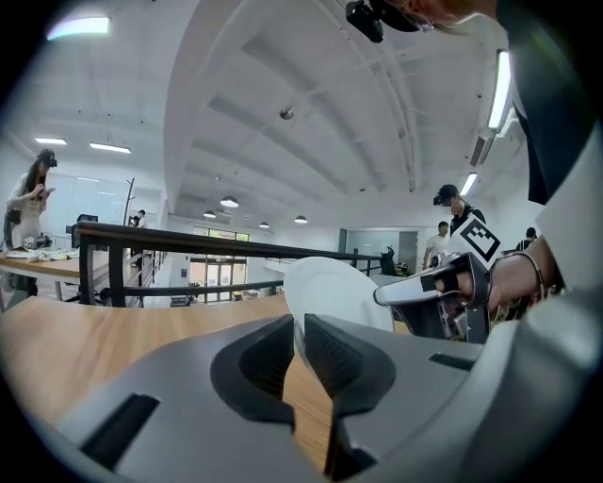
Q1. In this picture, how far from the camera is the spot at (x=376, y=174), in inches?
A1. 179.4 inches

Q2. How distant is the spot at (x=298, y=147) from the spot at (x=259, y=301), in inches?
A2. 173.5 inches

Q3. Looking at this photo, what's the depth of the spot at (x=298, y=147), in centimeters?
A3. 376.4 centimeters

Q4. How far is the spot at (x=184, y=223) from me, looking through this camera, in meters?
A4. 6.293 meters

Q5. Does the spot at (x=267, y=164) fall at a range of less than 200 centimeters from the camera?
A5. no

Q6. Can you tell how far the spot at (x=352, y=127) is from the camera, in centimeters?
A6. 270.5 centimeters

